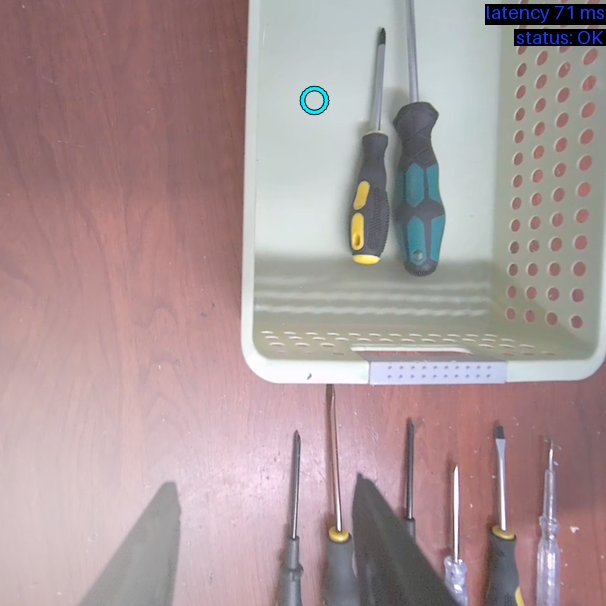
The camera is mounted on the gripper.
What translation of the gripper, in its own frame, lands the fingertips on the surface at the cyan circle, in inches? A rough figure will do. Right: 1 inch, up: 3 inches and forward: 9 inches.
